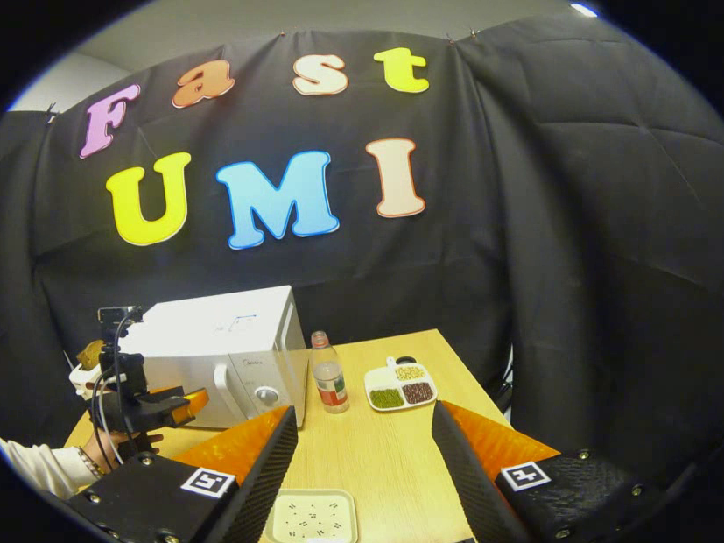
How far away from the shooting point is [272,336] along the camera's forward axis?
1.430 ft

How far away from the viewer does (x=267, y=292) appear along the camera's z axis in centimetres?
64.3

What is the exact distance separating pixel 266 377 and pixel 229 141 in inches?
28.85

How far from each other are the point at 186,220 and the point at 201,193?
100mm

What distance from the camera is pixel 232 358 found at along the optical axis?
40.4cm

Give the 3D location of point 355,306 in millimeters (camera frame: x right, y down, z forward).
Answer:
(-19, 120, 854)

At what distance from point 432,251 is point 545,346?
479 millimetres

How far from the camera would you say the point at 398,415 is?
1.640ft

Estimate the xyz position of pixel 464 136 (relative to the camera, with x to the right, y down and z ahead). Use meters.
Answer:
(0.349, -0.535, 0.815)

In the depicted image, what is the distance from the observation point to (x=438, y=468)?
1.153 ft

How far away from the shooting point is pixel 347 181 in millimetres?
784

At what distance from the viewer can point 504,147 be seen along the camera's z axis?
2.401ft

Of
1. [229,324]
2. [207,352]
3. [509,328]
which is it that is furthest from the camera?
[509,328]

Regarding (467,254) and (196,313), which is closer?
(196,313)

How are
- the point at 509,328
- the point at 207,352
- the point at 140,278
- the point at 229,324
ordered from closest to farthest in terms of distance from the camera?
the point at 207,352 < the point at 229,324 < the point at 140,278 < the point at 509,328

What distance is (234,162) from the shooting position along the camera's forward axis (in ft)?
2.30

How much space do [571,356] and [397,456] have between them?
1.785 feet

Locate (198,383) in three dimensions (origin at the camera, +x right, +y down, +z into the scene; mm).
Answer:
(-301, 225, 409)

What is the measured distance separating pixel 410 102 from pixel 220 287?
0.91 meters

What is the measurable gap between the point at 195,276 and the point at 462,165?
0.94 m

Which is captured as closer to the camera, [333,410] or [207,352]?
[207,352]

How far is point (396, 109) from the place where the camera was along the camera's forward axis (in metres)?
0.77

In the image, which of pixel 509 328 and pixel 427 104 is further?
pixel 509 328
